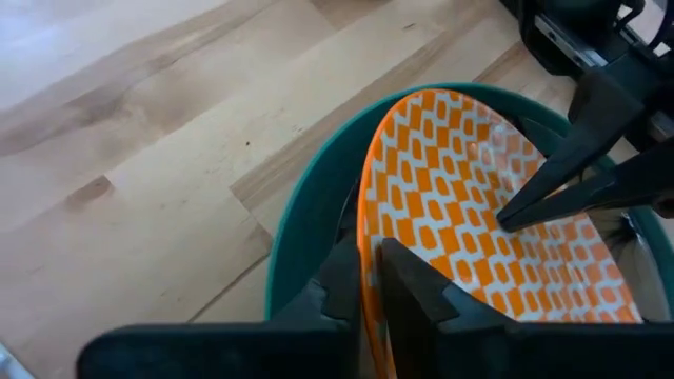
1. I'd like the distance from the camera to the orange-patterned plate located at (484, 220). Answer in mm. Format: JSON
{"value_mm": 167}
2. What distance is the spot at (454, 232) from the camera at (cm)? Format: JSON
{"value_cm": 15.2}
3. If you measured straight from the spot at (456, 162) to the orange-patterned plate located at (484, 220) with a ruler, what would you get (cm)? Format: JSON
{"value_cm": 3.2}
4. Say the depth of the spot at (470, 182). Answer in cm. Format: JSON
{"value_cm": 17.0}
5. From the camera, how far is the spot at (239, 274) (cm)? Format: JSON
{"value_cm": 17.5}
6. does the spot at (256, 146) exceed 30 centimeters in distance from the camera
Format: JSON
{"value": false}
